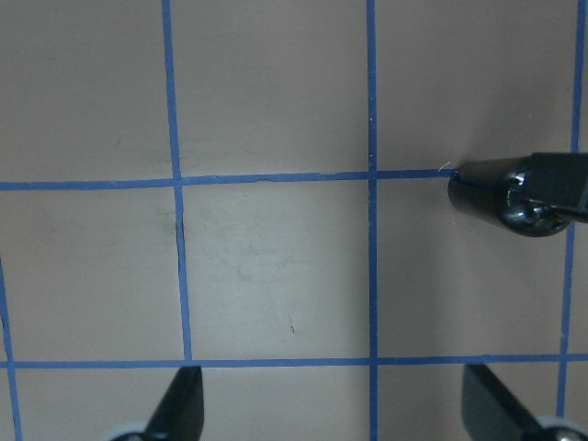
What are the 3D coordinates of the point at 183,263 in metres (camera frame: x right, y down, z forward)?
(-0.146, 0.055, 0.540)

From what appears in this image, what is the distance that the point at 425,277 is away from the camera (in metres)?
0.532

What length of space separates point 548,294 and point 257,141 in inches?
16.12

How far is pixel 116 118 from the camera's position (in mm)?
520

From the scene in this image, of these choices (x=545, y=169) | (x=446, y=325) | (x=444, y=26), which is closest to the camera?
(x=545, y=169)

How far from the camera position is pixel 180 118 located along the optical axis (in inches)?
20.37

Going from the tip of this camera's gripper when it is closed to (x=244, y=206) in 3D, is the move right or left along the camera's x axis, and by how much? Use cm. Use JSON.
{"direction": "left", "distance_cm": 7.8}

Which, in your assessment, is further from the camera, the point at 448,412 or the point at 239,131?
the point at 448,412

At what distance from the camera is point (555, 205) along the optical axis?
1.069ft

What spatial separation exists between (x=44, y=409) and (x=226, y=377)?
25.4 centimetres

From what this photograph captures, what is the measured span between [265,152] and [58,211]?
274mm

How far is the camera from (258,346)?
55.1cm

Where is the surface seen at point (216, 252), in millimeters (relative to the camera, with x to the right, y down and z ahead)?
(-103, 41, 537)

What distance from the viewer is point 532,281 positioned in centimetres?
52.9

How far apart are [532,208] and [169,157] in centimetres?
39.8

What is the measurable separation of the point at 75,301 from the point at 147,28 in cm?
35.5

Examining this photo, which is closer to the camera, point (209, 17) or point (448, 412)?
point (209, 17)

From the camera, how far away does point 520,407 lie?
0.115m

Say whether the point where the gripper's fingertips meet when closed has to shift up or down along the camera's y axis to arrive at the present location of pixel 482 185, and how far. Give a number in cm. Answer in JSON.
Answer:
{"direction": "up", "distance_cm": 9.2}

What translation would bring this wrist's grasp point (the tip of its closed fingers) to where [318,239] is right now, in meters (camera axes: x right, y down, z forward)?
(0.014, -0.034, 0.371)

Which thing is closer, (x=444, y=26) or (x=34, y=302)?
(x=444, y=26)

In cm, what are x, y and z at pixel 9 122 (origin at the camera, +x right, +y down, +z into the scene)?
(-35.8, -12.0, 52.5)

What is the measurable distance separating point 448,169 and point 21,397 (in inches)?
24.99

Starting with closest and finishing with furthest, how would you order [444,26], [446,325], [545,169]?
[545,169] → [444,26] → [446,325]

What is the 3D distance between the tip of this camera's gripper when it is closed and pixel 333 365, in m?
0.413

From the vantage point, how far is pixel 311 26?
1.639 feet

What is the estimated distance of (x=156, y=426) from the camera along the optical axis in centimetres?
11.1
